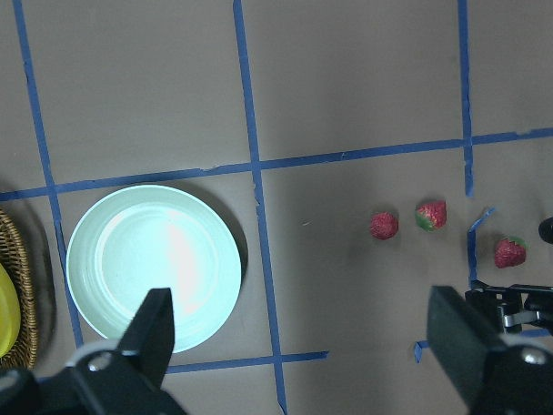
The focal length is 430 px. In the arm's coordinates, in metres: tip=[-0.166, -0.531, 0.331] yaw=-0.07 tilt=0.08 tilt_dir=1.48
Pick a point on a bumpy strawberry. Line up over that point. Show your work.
Bumpy strawberry: pixel (430, 214)
Going straight down, the gripper lands at: (285, 193)
Error right in the image ≈ 0.157 m
Error up in the image ≈ -0.021 m
Image right, in the arm's axes = (cos(yaw), sin(yaw)) = (cos(-0.07), sin(-0.07)) = (0.998, -0.070)
Image up, in the arm's axes = (-sin(yaw), cos(yaw)) = (0.070, 0.998)
Move = error right × image right + error up × image up = 0.157 × (0.998, -0.070) + (-0.021) × (0.070, 0.998) = (0.155, -0.032) m
Goal = tip + move = (-0.166, -0.531) + (0.155, -0.032) = (-0.011, -0.563) m
Length of the move = √(0.155² + (-0.032)²) = 0.158 m
Lined up to begin with (within 0.02 m)? 0.158 ≥ 0.02, so no
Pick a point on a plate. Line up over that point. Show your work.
Plate: pixel (149, 237)
Going straight down, the gripper lands at: (285, 193)
Error right in the image ≈ -0.157 m
Error up in the image ≈ -0.049 m
Image right, in the arm's axes = (cos(yaw), sin(yaw)) = (cos(-0.07), sin(-0.07)) = (0.998, -0.070)
Image up, in the arm's axes = (-sin(yaw), cos(yaw)) = (0.070, 0.998)
Move = error right × image right + error up × image up = -0.157 × (0.998, -0.070) + (-0.049) × (0.070, 0.998) = (-0.160, -0.038) m
Goal = tip + move = (-0.166, -0.531) + (-0.160, -0.038) = (-0.326, -0.569) m
Length of the move = √((-0.160)² + (-0.038)²) = 0.164 m
Lined up to begin with (within 0.02 m)? 0.164 ≥ 0.02, so no
